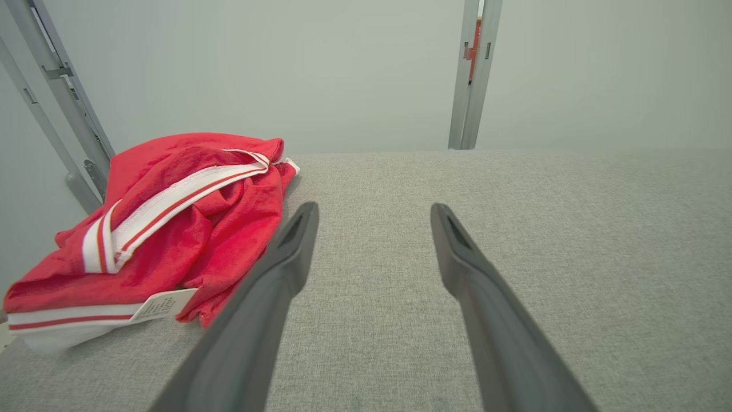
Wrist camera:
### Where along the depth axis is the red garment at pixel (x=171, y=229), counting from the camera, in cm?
That's 23.4 cm.

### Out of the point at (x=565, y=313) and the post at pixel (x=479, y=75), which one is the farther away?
Farther: the post at pixel (x=479, y=75)

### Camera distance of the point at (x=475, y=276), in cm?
I'd estimate 7.4 cm.

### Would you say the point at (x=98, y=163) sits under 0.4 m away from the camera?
no

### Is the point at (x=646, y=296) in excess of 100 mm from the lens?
yes

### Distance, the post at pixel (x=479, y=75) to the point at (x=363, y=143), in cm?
About 33.5 cm.

